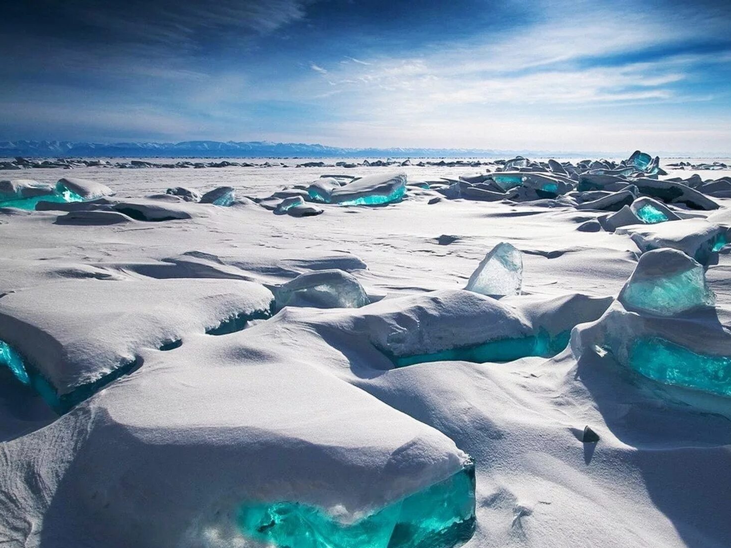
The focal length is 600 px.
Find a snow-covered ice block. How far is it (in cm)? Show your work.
Pixel: (268, 469)
Endpoints: (80, 434), (473, 509)
Size in the image = √((473 - 80)² + (509 - 434)²) = 400 px
Actual size ≈ 107.5 cm
Depth = focal length × actual size / size in the image = 600 × 107.5 / 400 = 161.2 cm
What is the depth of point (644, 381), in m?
2.417
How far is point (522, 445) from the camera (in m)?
2.021
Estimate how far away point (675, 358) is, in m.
2.416
